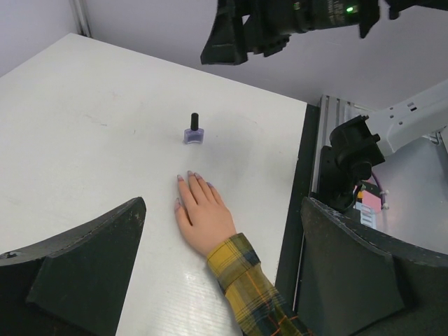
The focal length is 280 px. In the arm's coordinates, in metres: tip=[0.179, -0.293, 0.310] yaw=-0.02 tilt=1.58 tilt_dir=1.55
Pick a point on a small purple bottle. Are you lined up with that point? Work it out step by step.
Small purple bottle: at (193, 136)
Going straight down, the gripper lands at: (195, 320)
Error right in the image: about -0.029 m
Error up in the image: about 0.332 m
Image right, in the arm's axes = (cos(yaw), sin(yaw)) = (cos(-0.02), sin(-0.02)) = (1.000, -0.020)
Image up, in the arm's axes = (-sin(yaw), cos(yaw)) = (0.020, 1.000)
Move = error right * image right + error up * image up = -0.029 * (1.000, -0.020) + 0.332 * (0.020, 1.000) = (-0.022, 0.333) m
New position = tip + move = (0.179, -0.293) + (-0.022, 0.333) = (0.157, 0.040) m
Distance to move = sqrt((-0.022)^2 + 0.333^2) = 0.334 m
Lined up (within 0.02 m)? 0.334 >= 0.02, so no
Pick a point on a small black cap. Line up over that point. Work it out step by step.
Small black cap: at (194, 117)
Going straight down, the gripper lands at: (195, 320)
Error right in the image: about -0.029 m
Error up in the image: about 0.338 m
Image right, in the arm's axes = (cos(yaw), sin(yaw)) = (cos(-0.02), sin(-0.02)) = (1.000, -0.020)
Image up, in the arm's axes = (-sin(yaw), cos(yaw)) = (0.020, 1.000)
Move = error right * image right + error up * image up = -0.029 * (1.000, -0.020) + 0.338 * (0.020, 1.000) = (-0.022, 0.339) m
New position = tip + move = (0.179, -0.293) + (-0.022, 0.339) = (0.157, 0.046) m
Distance to move = sqrt((-0.022)^2 + 0.339^2) = 0.340 m
Already lined up (within 0.02 m)? 0.340 >= 0.02, so no
